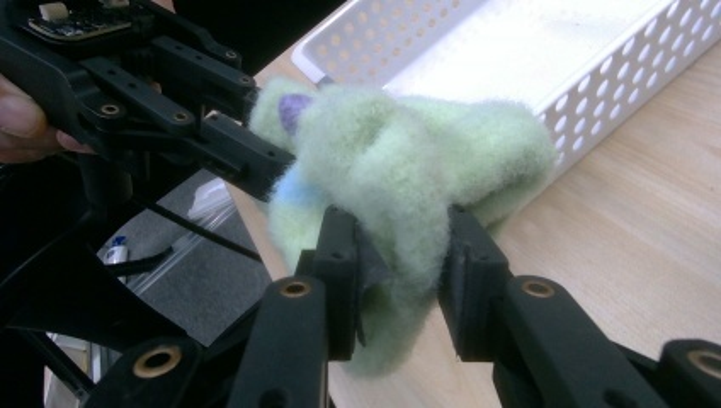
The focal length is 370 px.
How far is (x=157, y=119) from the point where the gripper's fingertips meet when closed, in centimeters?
9.8

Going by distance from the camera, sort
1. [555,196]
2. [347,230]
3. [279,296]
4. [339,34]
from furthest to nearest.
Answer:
[339,34]
[555,196]
[347,230]
[279,296]

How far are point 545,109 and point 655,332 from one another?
0.118 meters

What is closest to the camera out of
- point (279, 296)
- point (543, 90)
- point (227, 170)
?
point (279, 296)

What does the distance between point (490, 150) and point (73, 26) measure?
6.65 inches

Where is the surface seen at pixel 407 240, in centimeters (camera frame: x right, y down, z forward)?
(1.1, 0.8, 8.3)

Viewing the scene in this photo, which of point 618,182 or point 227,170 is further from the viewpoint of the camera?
point 618,182

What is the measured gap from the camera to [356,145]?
89 mm

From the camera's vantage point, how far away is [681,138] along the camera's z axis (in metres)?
0.215

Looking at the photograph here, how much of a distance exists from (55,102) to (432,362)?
21.6 centimetres

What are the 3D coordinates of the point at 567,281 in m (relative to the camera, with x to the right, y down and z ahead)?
(0.113, 0.042, 0.201)

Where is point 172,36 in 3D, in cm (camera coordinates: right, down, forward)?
(-9.3, -8.3, 18.3)

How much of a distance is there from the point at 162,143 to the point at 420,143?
0.107m

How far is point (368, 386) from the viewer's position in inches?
8.50

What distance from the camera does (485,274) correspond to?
0.070 meters

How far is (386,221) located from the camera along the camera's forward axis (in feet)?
0.280

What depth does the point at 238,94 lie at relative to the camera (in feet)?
0.564

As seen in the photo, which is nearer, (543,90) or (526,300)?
(526,300)

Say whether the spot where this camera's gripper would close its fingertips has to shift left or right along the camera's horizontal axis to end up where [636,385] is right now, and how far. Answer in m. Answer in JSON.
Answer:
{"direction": "right", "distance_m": 0.026}

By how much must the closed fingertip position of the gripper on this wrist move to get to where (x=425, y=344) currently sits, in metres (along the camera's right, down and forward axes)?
(0.030, 0.075, 0.103)

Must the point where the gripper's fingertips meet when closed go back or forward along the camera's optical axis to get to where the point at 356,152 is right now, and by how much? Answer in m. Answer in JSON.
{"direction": "back", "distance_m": 0.023}

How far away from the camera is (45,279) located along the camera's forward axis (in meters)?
0.378

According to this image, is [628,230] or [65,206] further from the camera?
[65,206]

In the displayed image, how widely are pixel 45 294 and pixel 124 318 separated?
0.292ft

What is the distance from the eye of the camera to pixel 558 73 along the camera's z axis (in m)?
0.280

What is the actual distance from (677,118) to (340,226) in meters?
0.246

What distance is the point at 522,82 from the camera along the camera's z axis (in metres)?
0.290
